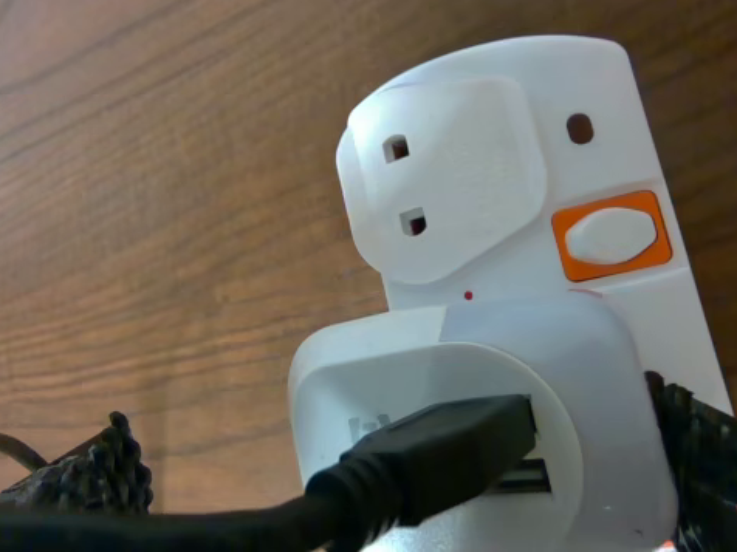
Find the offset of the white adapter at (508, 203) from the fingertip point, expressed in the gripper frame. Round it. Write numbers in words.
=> right by three centimetres, up by four centimetres, forward by three centimetres
